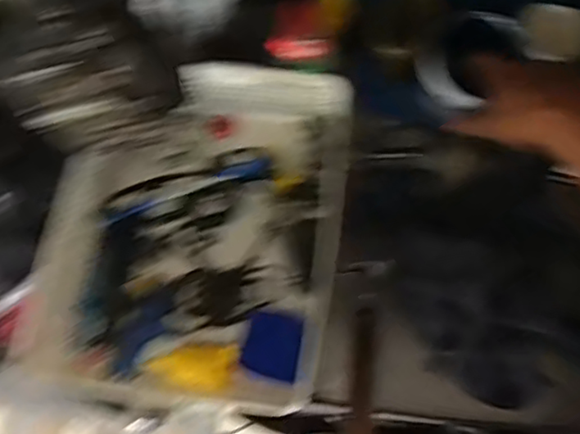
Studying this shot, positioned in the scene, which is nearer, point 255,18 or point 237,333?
point 237,333

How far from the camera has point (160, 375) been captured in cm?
59.9

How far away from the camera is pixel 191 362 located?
0.609 m

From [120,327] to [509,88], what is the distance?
425mm

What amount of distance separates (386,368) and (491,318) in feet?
0.431

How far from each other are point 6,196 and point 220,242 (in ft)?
0.700

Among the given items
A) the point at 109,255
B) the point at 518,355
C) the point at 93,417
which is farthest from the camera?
the point at 93,417

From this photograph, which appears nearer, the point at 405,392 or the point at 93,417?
the point at 405,392

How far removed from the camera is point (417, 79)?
65.5cm

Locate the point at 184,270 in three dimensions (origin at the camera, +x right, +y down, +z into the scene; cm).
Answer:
(-10.3, 5.3, 66.1)

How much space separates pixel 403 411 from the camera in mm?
612

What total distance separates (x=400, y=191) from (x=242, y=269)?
0.177m

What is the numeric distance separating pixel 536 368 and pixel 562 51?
317 millimetres

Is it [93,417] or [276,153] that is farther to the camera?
[93,417]

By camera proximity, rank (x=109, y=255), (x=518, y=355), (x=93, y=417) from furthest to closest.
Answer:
(x=93, y=417)
(x=109, y=255)
(x=518, y=355)

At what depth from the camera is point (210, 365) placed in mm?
604

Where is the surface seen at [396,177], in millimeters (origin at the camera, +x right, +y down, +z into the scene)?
(112, -42, 676)

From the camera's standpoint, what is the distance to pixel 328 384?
623mm

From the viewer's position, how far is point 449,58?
64.6cm

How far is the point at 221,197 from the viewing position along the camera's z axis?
693mm

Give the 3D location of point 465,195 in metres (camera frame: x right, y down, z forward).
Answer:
(0.179, -0.022, 0.651)

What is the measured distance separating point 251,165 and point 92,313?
21.1cm

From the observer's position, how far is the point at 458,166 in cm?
67.4
